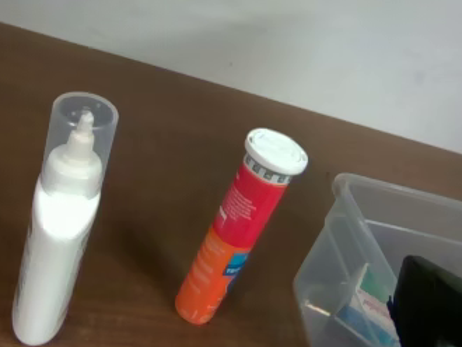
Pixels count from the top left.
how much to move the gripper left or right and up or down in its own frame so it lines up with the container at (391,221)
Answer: It's 6.0 inches right and 5.4 inches down in the gripper's frame.
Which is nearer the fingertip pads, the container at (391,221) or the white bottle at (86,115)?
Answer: The white bottle is nearest.
